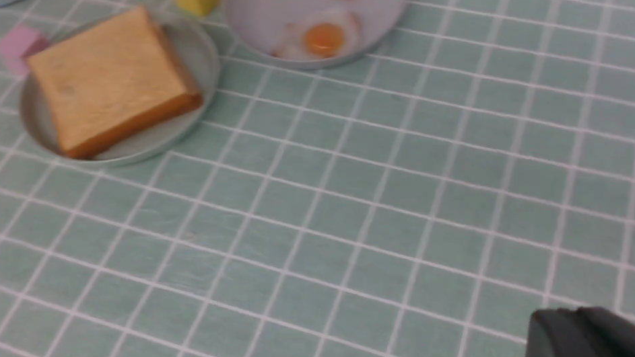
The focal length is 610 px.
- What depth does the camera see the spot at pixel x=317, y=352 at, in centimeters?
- ~43.3 cm
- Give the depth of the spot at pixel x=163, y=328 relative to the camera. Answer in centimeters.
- ~45.7 cm
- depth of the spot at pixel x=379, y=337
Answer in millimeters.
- ~435 mm
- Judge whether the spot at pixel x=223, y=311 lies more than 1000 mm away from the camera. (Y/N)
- N
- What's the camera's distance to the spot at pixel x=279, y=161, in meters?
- ~0.534 m
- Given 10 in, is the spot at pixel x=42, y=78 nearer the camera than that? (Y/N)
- N
